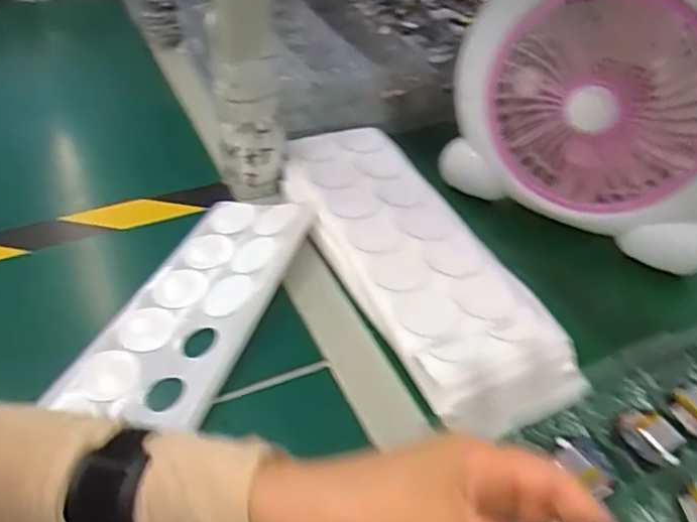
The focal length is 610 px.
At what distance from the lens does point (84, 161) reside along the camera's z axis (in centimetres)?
121.1

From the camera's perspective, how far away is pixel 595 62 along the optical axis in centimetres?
51.4

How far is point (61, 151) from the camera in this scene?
1195 millimetres

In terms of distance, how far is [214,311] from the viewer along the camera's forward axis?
1.520 feet

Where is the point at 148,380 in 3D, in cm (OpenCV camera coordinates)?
(-14.0, 8.3, 42.4)

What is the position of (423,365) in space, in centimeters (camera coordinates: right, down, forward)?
(4.9, 6.8, 40.1)

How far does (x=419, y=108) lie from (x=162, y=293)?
1.173 feet

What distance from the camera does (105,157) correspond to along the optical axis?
3.932 ft

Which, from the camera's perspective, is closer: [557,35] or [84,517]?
[84,517]

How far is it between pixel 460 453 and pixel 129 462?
14.3 cm

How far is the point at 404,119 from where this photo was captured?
678 millimetres

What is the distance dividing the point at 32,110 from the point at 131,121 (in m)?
0.185

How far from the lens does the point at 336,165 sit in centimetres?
57.6

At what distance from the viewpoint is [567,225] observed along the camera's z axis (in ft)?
1.898

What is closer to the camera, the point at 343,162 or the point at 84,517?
the point at 84,517

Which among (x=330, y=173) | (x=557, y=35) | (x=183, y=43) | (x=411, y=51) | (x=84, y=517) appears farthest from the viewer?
(x=183, y=43)

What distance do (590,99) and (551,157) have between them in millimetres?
101

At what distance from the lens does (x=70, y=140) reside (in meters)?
1.166

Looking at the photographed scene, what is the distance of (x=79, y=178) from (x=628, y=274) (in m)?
1.087

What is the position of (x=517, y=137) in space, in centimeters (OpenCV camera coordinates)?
(15.8, -11.5, 57.1)

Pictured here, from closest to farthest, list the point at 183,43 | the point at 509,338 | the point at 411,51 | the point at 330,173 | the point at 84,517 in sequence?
the point at 84,517 → the point at 509,338 → the point at 330,173 → the point at 411,51 → the point at 183,43

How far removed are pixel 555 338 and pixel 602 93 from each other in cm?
19.6
